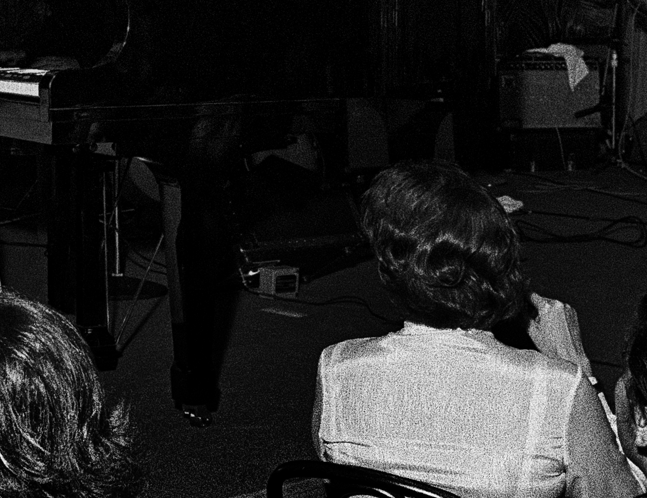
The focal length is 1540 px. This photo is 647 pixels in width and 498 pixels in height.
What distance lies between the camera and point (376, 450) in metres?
2.23

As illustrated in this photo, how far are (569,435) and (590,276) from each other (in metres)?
3.38

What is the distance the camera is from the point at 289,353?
4.27 metres

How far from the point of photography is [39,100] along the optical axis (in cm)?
335

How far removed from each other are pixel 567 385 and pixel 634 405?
516 millimetres

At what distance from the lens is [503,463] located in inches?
84.5

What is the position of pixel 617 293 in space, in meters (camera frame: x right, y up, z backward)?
(0.97, -0.14, -5.19)

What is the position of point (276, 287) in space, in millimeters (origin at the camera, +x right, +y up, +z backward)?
(-139, -112, -4558)

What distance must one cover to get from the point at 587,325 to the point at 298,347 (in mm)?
953

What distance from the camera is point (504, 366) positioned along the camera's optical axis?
2.16 meters

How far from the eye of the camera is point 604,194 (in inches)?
299

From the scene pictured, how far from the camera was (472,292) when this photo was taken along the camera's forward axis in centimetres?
228

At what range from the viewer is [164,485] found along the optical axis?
3.11 meters

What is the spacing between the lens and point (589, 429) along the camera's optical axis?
2.14m

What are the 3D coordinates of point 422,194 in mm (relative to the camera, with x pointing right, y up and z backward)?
(150, 83, -2350)

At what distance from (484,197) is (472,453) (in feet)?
1.39
